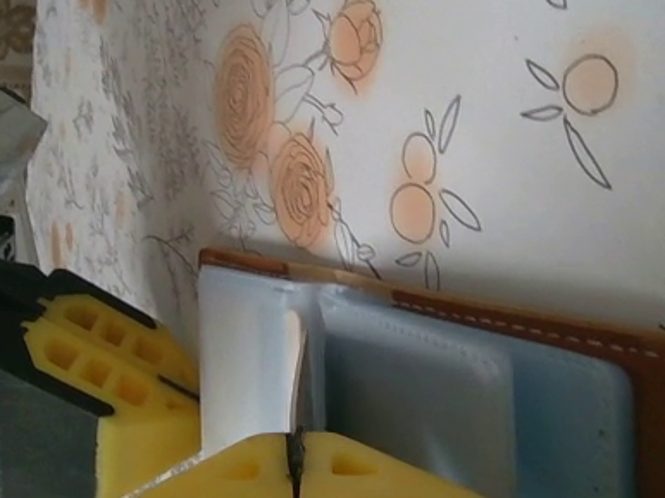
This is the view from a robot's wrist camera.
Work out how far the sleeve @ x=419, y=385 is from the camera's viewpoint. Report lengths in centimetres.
Estimated at 11.6 centimetres.
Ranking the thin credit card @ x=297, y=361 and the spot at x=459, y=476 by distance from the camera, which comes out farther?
The thin credit card @ x=297, y=361 lies farther out.
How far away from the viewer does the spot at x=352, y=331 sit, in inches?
5.2 inches.
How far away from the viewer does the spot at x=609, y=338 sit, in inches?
That's 3.5 inches.
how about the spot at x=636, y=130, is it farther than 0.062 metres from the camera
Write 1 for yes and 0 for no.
1
